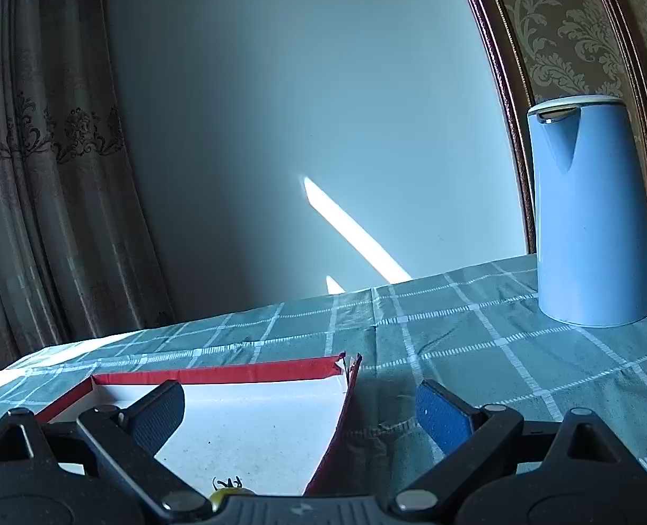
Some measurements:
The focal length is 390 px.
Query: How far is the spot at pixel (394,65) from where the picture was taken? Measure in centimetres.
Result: 95.0 centimetres
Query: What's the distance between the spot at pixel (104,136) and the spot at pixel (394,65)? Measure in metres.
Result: 1.017 metres
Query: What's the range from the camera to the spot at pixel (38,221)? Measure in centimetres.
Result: 93.8 centimetres
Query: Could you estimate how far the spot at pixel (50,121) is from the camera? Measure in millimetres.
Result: 975 millimetres
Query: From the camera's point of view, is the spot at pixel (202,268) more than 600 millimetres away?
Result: yes
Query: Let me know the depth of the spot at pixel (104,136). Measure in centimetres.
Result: 123.5 centimetres
